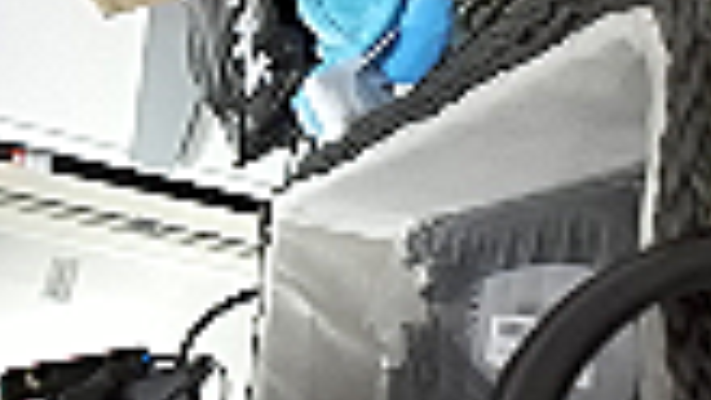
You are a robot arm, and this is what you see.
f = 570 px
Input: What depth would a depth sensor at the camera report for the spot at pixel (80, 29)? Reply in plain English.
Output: About 98.9 cm from the camera.
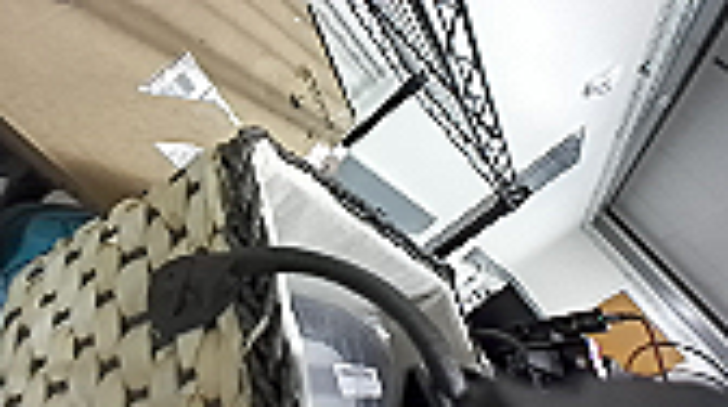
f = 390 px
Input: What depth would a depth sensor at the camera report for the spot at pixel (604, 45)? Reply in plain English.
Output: About 117.0 cm from the camera.
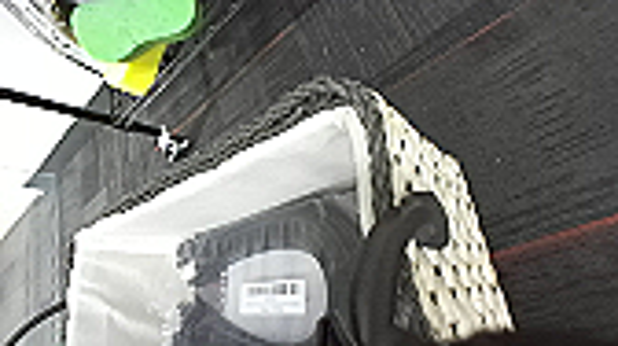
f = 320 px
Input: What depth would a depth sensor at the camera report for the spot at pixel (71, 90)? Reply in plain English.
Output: About 114.7 cm from the camera.
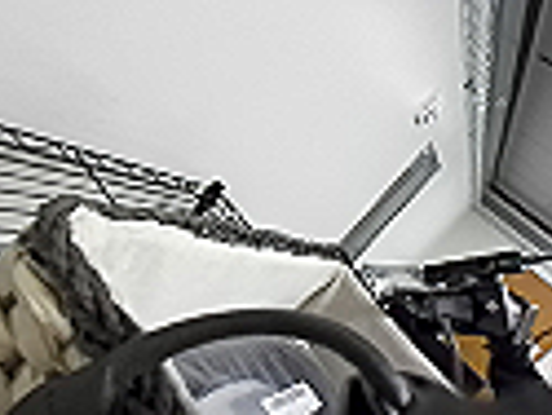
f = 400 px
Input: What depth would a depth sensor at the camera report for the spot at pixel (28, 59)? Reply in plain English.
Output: About 51.4 cm from the camera.
